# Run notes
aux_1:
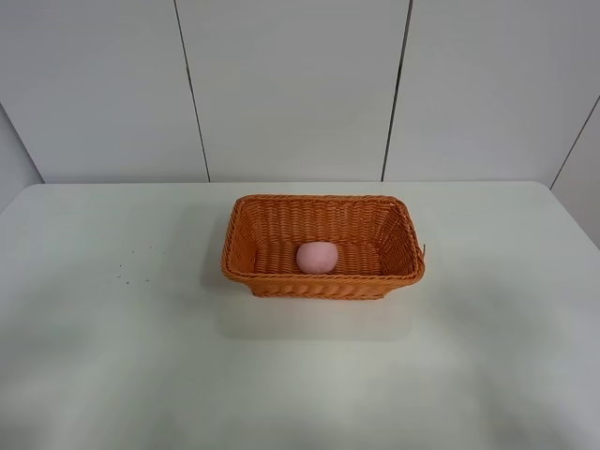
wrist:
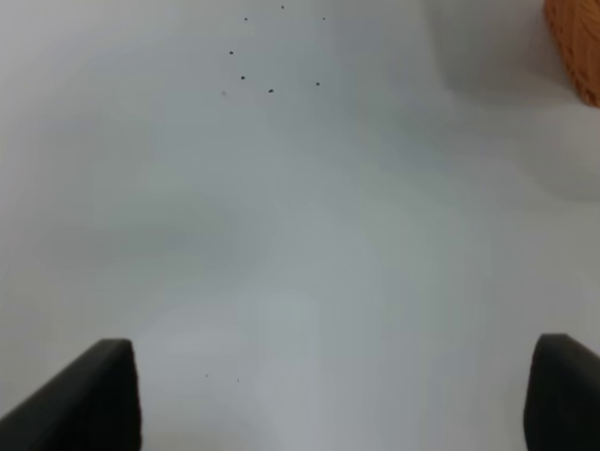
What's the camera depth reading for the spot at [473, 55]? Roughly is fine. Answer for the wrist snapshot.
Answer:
Approximately 0.50 meters.
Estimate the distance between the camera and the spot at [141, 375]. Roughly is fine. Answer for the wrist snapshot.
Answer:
It's roughly 0.37 meters from the lens.
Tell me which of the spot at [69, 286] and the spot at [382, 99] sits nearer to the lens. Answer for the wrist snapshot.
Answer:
The spot at [69, 286] is the nearer one.
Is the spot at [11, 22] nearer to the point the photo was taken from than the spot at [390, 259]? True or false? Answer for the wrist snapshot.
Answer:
False
